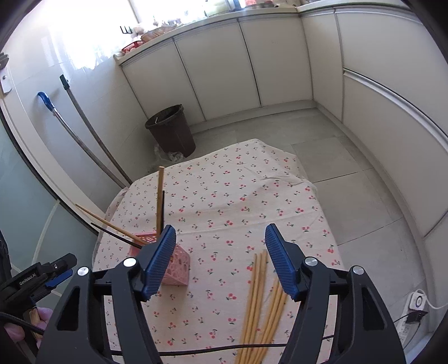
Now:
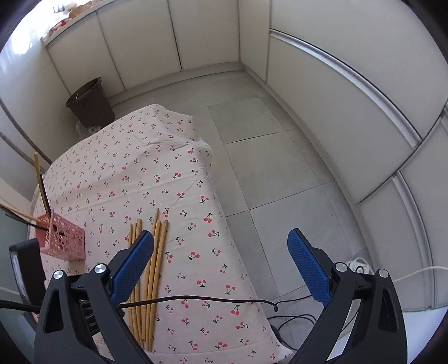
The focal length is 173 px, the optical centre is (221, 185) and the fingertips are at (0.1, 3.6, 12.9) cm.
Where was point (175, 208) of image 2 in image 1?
[301, 240]
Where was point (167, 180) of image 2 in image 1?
[291, 214]
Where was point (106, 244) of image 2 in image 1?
[221, 272]
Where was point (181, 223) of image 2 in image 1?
[308, 254]
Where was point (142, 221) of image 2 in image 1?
[268, 252]
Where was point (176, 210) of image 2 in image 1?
[302, 242]
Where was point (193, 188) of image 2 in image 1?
[315, 222]
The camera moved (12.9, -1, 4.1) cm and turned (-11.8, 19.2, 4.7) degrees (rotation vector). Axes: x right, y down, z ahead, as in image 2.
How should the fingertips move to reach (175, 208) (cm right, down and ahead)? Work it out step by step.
Same point in image 1: (301, 240)
Lens distortion: too large to triangulate
Estimated depth ≈ 29.0 cm
Right of the camera ≈ -7.9 cm
Down from the camera ≈ 4.0 cm
Offset = (right, down, depth) - fingertips = (-7.9, 4.0, 29.0) - (0.1, 3.6, 12.9) = (-8.0, 0.4, 16.1) cm
Would the fingertips close on that exact spot? no
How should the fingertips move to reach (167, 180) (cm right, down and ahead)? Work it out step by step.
Same point in image 1: (291, 214)
Lens distortion: too large to triangulate
Estimated depth ≈ 32.0 cm
Right of the camera ≈ -10.2 cm
Down from the camera ≈ -0.9 cm
Offset = (right, down, depth) - fingertips = (-10.2, -0.9, 32.0) - (0.1, 3.6, 12.9) = (-10.3, -4.5, 19.1) cm
Would the fingertips close on that exact spot? no
